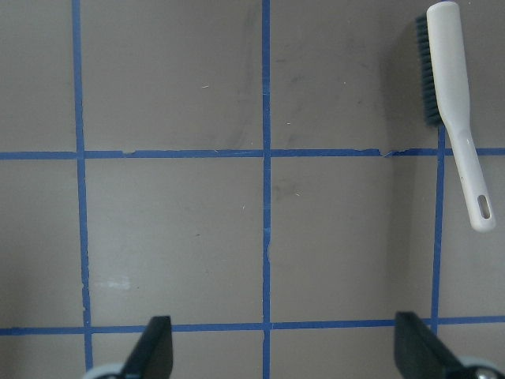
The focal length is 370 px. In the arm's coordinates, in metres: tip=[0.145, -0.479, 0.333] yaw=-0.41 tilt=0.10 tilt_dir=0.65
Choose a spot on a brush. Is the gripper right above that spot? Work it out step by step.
Brush: at (446, 94)
Going straight down, the gripper lands at: (253, 229)
Error right in the image ≈ 0.231 m
Error up in the image ≈ 0.165 m
Image right, in the arm's axes = (cos(yaw), sin(yaw)) = (cos(-0.41), sin(-0.41)) = (0.917, -0.399)
Image up, in the arm's axes = (-sin(yaw), cos(yaw)) = (0.399, 0.917)
Move = error right × image right + error up × image up = 0.231 × (0.917, -0.399) + 0.165 × (0.399, 0.917) = (0.278, 0.059) m
Goal = tip + move = (0.145, -0.479) + (0.278, 0.059) = (0.423, -0.420) m
Length of the move = √(0.278² + 0.059²) = 0.284 m
Lined up (within 0.02 m)? 0.284 ≥ 0.02, so no
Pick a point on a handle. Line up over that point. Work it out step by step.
Handle: at (481, 213)
Going straight down, the gripper lands at: (253, 229)
Error right in the image ≈ 0.260 m
Error up in the image ≈ 0.022 m
Image right, in the arm's axes = (cos(yaw), sin(yaw)) = (cos(-0.41), sin(-0.41)) = (0.917, -0.399)
Image up, in the arm's axes = (-sin(yaw), cos(yaw)) = (0.399, 0.917)
Move = error right × image right + error up × image up = 0.260 × (0.917, -0.399) + 0.022 × (0.399, 0.917) = (0.247, -0.084) m
Goal = tip + move = (0.145, -0.479) + (0.247, -0.084) = (0.392, -0.563) m
Length of the move = √(0.247² + (-0.084)²) = 0.261 m
Already lined up (within 0.02 m)? 0.261 ≥ 0.02, so no
